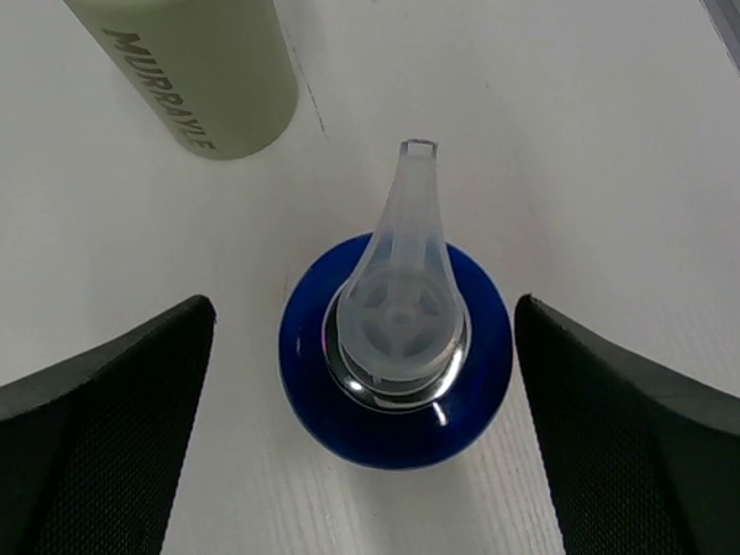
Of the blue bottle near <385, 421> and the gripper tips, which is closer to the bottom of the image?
the blue bottle near <385, 421>
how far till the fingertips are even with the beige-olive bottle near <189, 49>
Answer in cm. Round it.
about 9 cm
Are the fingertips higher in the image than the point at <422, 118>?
no
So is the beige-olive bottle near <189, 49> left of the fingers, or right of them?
left
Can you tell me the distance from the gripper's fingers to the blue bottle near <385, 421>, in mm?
about 36 mm
